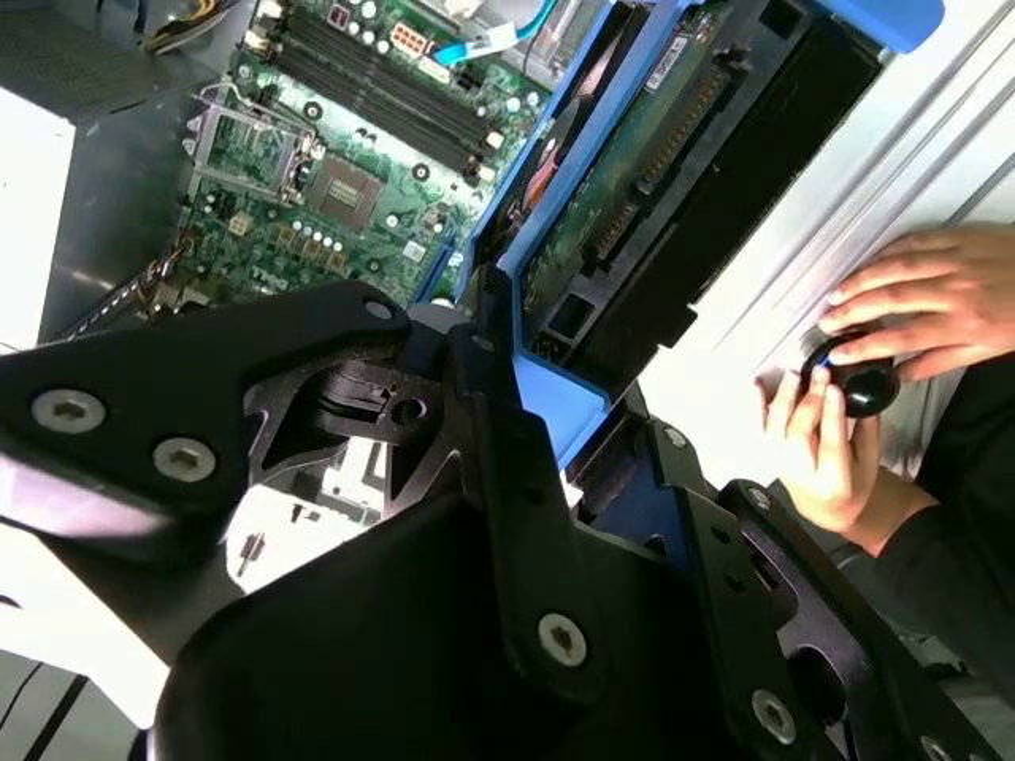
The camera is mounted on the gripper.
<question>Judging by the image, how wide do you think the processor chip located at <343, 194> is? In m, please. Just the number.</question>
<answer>0.041</answer>
